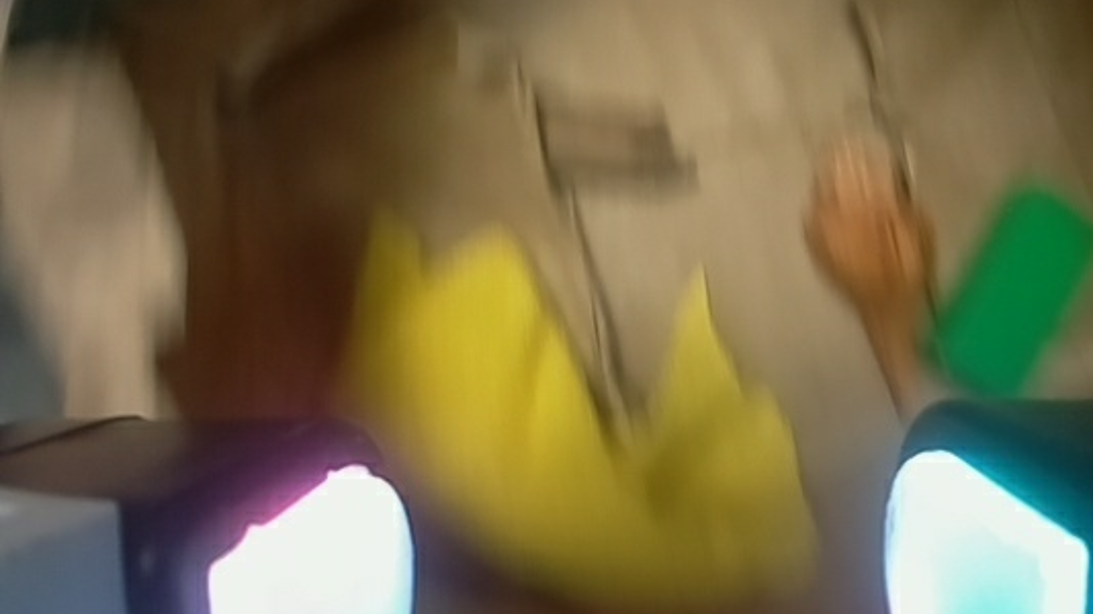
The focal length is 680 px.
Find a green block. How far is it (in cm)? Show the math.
Position in the image: (1008, 310)
Opposite edges: (962, 383), (1068, 205)
Span in the image = sqrt((1068 - 962)**2 + (383 - 205)**2) = 207 px
True span ~ 6.3 cm
Distance = focal length * true span / span in the image = 680 * 6.3 / 207 = 20.7 cm
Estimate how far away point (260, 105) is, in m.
0.203
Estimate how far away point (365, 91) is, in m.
0.206
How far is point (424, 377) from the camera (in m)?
0.187
